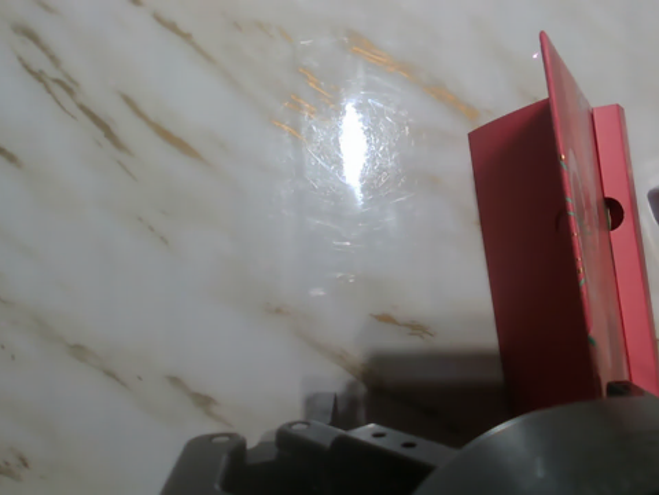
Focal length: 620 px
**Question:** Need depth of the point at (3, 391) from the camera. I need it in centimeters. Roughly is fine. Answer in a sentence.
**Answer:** The camera is separated from the point at (3, 391) by 44 cm.

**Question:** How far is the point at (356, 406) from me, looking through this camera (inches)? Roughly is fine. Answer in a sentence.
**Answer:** The estimated depth of the point at (356, 406) from the camera is 17 in.

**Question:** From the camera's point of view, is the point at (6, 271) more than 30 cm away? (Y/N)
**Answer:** Y

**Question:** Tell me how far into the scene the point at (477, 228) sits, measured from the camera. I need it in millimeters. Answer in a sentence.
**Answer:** Looking through the camera, the point at (477, 228) is about 422 mm away.

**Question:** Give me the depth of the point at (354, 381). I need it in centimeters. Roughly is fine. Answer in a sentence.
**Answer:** The distance from the camera to the point at (354, 381) is 43 cm.

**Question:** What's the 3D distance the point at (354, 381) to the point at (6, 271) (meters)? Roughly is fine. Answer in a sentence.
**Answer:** The direct distance between the point at (354, 381) and the point at (6, 271) works out to 0.25 m.

